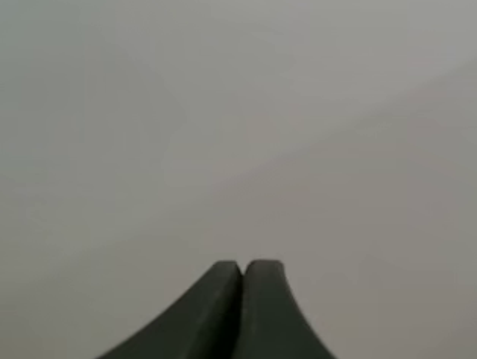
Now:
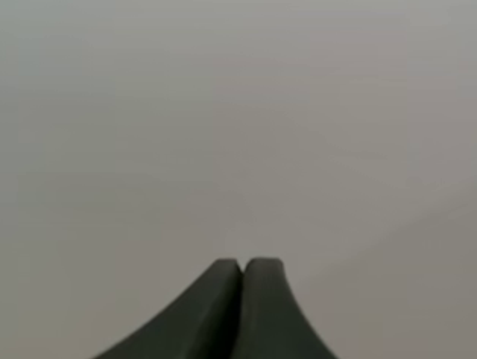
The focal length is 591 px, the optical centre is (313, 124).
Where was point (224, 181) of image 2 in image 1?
[46, 130]
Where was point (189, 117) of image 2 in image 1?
[5, 60]
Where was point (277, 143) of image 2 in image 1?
[106, 95]
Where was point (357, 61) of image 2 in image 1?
[196, 17]
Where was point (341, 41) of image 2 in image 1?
out of view
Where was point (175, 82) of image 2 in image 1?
out of view
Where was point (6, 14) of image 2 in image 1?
out of view
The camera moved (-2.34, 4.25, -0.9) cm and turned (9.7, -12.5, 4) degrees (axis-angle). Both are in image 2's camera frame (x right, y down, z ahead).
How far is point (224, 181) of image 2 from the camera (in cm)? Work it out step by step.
Match in image 1: (46, 130)
Lens distortion: small
With the camera's turn undone = (46, 130) rotated by (-9.7, 12.5, -4) degrees = (191, 241)
Disparity in y = 241 − 181 = 60 px
Pixels from centre = 241 − 124 = 117 px
Depth = (focal length × move down − pixels from centre × move ahead) ÷ disparity = (591 × 4.25 − 117 × (-0.9)) ÷ 60 = (2511.75 − (-105.3)) ÷ 60 = 2617.05 ÷ 60 = 43.6 cm
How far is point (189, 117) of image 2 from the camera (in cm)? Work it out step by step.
Match in image 1: (5, 60)
Lens distortion: small
With the camera's turn undone = (5, 60) rotated by (-9.7, 12.5, -4) degrees = (155, 177)
Disparity in y = 177 − 117 = 60 px
Pixels from centre = 177 − 124 = 53 px
Depth = (focal length × move down − pixels from centre × move ahead) ÷ disparity = (591 × 4.25 − 53 × (-0.9)) ÷ 60 = (2511.75 − (-47.7)) ÷ 60 = 2559.45 ÷ 60 = 42.7 cm
